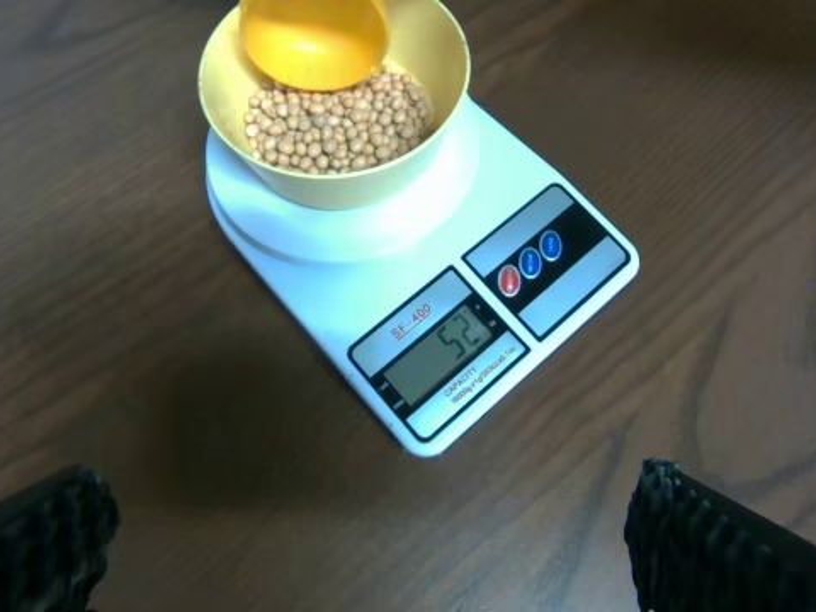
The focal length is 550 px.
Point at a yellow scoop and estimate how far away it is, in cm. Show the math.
Location: (315, 41)
Endpoints: (243, 45), (388, 45)
Size in pixels = 388 - 243 = 145 px
Real size ~ 6.7 cm
Distance = focal length * real size / size in pixels = 550 * 6.7 / 145 = 25.4 cm
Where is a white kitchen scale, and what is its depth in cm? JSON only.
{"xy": [441, 283], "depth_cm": 26.5}
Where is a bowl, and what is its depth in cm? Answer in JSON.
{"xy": [429, 48], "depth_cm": 26.4}
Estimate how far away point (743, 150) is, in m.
0.31
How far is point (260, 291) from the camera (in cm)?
29.1
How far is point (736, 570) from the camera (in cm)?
7.0
